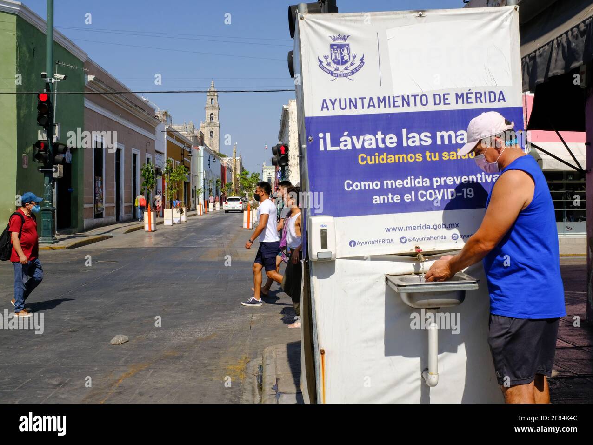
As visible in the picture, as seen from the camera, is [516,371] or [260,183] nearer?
[516,371]

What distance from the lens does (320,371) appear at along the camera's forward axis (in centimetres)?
314

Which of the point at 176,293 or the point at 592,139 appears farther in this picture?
the point at 176,293

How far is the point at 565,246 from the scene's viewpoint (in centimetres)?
1705

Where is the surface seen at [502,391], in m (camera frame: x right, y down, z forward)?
(1.15, 0.94, 3.08)

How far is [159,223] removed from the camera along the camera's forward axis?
33368mm

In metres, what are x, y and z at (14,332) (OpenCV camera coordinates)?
(-3.52, 1.37, 6.92)

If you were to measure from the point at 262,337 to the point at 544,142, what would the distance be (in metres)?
13.3

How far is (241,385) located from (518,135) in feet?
10.6

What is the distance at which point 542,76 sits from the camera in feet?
17.8

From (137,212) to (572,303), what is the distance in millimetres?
31027

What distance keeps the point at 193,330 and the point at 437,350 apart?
448 centimetres

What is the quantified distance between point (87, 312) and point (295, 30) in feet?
20.3

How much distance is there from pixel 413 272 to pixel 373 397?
2.48 ft

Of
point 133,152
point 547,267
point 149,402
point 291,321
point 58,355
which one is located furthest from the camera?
point 133,152

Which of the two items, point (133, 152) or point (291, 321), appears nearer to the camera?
point (291, 321)

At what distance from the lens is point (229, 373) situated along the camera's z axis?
538 cm

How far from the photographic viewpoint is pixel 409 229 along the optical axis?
3248 mm

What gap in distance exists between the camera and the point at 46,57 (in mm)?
18525

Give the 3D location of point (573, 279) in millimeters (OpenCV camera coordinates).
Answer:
(5390, 1117, 10742)

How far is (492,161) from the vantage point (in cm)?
305

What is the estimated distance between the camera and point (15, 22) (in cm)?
1796

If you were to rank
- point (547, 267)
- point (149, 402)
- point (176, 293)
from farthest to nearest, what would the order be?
1. point (176, 293)
2. point (149, 402)
3. point (547, 267)
